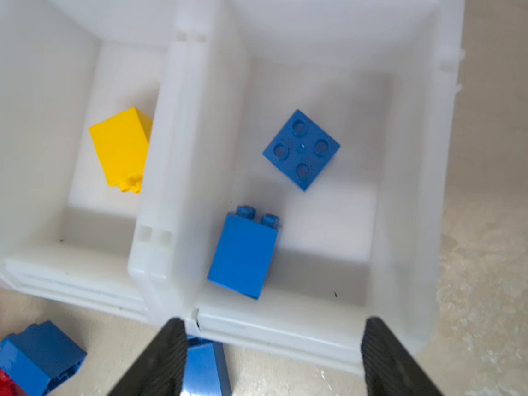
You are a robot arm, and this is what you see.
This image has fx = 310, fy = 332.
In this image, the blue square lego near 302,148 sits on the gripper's right.
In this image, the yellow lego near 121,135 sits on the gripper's left.
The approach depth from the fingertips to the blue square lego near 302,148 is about 3.8 inches.
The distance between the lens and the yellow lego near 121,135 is 7.7 inches.
